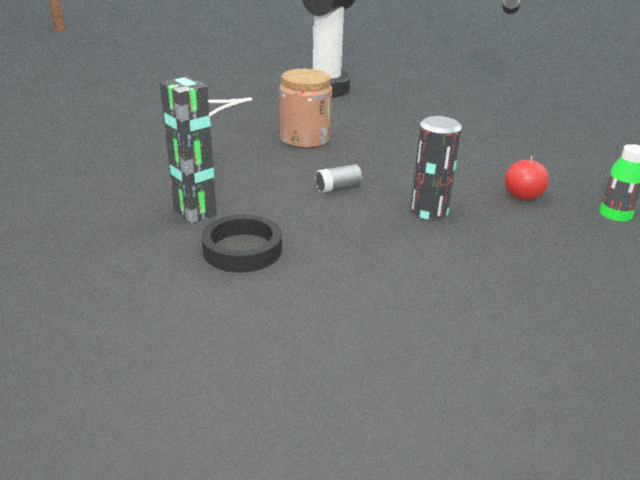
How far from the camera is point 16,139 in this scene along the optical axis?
1040 millimetres

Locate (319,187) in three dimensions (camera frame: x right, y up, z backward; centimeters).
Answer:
(-0.1, 7.8, -90.3)

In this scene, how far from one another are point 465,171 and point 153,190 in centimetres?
48.6

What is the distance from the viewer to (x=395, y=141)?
3.537ft

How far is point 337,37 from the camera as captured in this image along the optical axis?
122.9 centimetres

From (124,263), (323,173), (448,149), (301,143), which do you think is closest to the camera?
(124,263)

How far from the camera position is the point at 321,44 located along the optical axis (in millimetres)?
1233

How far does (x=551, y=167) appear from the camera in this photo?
1002 mm

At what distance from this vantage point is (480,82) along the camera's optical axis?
1.388 meters

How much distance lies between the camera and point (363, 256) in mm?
759

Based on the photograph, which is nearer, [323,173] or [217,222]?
[217,222]

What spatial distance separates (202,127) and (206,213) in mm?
121

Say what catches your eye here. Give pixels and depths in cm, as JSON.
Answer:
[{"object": "box", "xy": [189, 148], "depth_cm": 76.1}]

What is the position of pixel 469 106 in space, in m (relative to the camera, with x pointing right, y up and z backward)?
(0.305, 0.272, -1.247)

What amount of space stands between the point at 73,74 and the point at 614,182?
1.121 meters

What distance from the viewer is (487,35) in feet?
5.837

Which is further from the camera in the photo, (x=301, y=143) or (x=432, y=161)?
(x=301, y=143)

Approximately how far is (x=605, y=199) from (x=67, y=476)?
0.750 meters
